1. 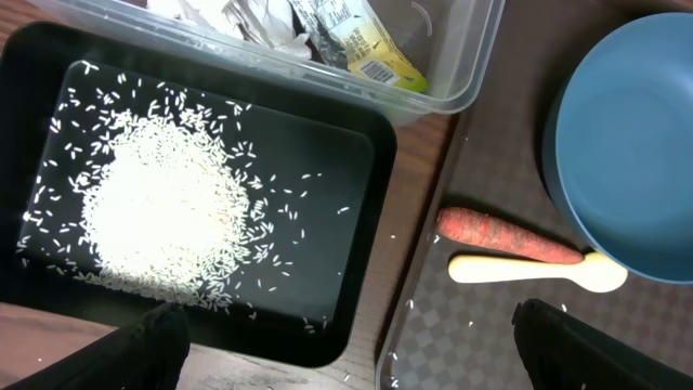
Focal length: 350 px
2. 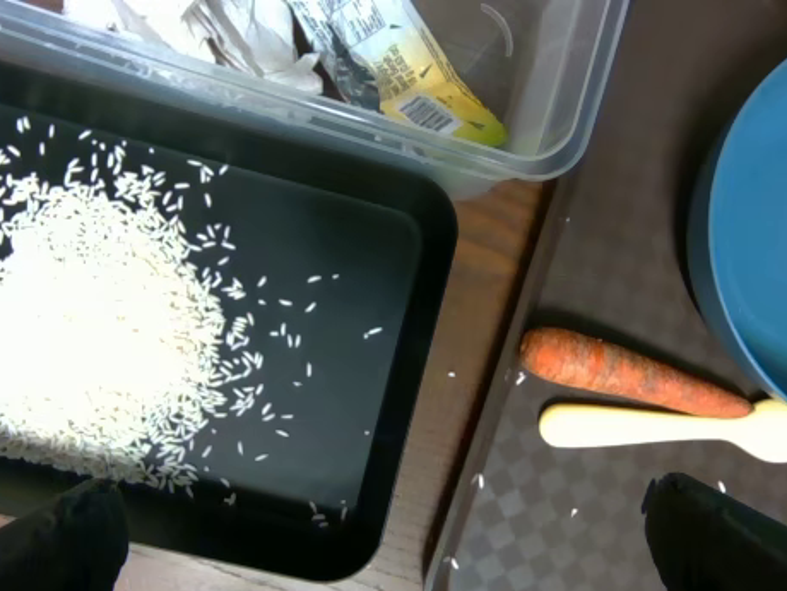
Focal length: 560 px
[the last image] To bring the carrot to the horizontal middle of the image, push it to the left.
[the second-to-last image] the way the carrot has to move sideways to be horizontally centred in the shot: left.
